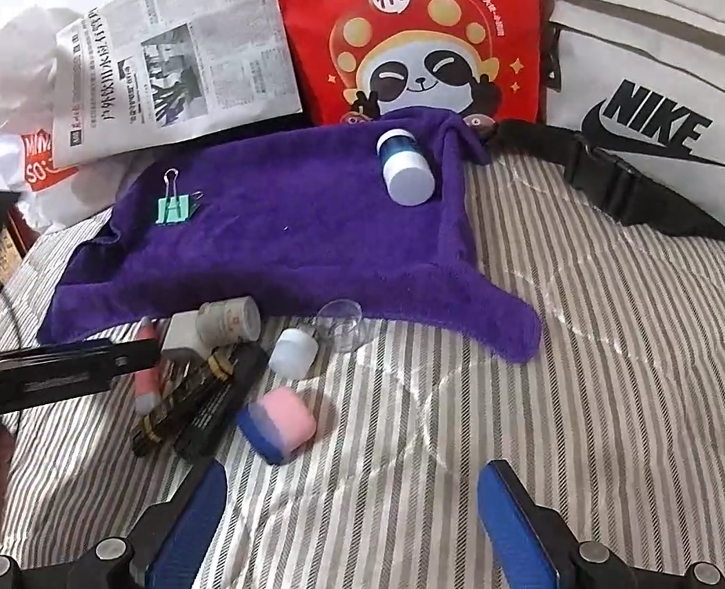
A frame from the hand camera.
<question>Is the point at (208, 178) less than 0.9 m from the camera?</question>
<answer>Yes.</answer>
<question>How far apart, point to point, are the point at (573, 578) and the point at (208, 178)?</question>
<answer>They're about 0.454 m apart.</answer>
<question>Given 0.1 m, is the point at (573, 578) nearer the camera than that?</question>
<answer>Yes.</answer>
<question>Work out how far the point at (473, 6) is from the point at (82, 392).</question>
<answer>About 0.396 m apart.</answer>
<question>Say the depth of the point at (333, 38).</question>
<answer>The depth is 0.344 m.</answer>
